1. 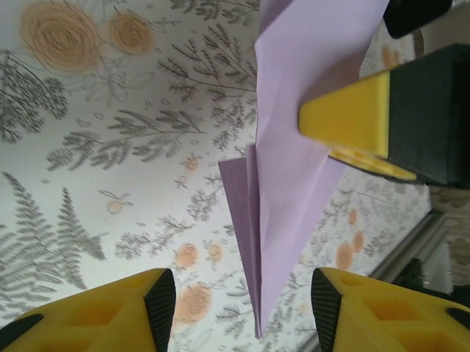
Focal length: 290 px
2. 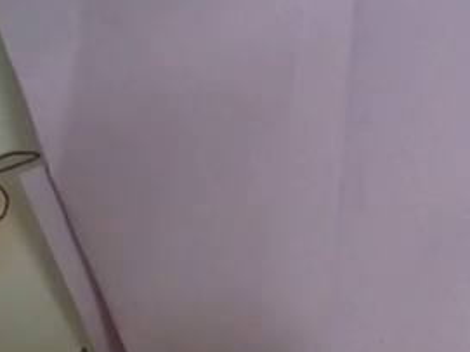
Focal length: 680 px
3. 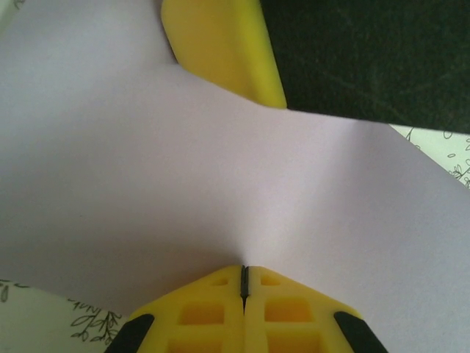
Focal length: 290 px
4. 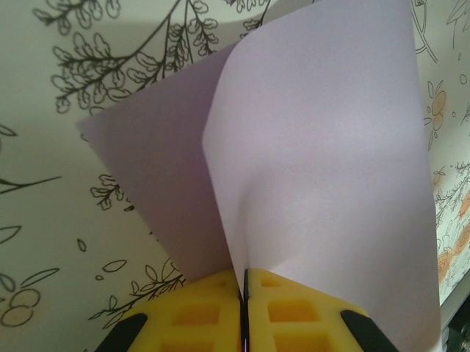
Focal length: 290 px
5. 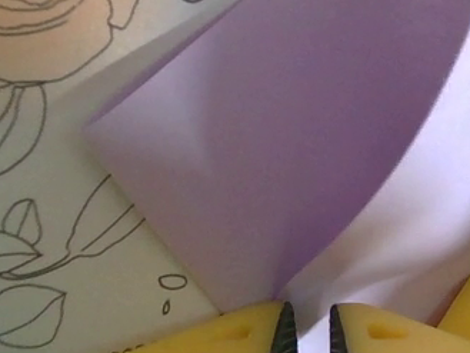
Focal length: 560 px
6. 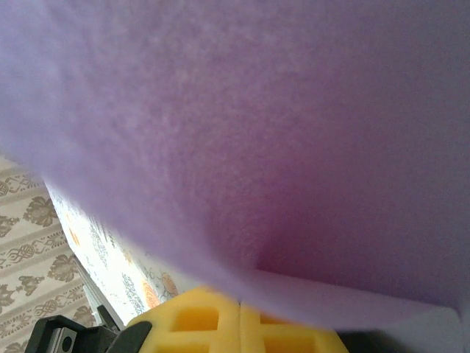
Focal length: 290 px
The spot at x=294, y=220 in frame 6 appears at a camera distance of 7.2 centimeters.
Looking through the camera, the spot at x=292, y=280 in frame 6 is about 7.7 centimeters away.
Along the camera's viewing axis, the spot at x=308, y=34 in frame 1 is 12.8 centimeters out.
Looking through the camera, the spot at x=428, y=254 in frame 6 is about 5.3 centimeters away.
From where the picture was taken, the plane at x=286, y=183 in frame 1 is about 13.1 centimeters away.
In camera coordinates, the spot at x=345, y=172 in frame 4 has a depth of 10.8 centimeters.
